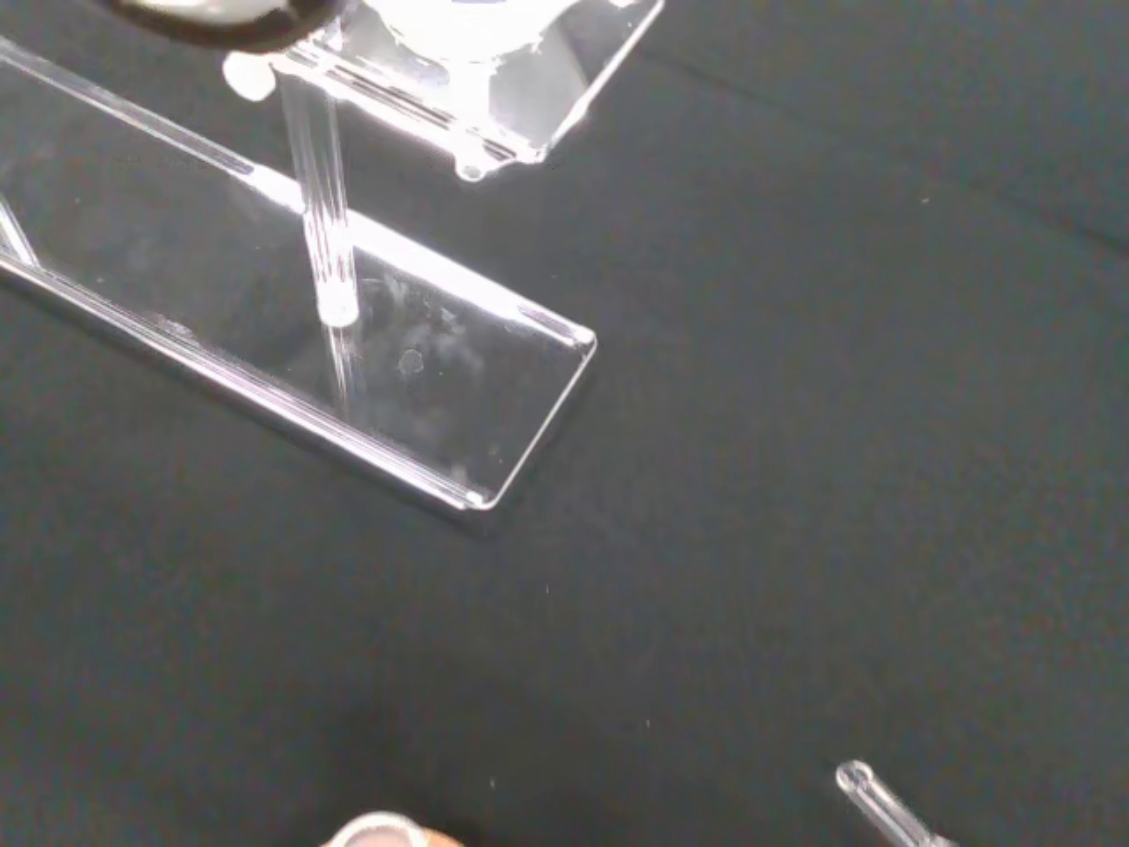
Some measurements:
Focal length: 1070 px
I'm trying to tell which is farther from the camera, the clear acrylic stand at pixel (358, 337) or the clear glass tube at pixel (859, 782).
The clear acrylic stand sits farther back.
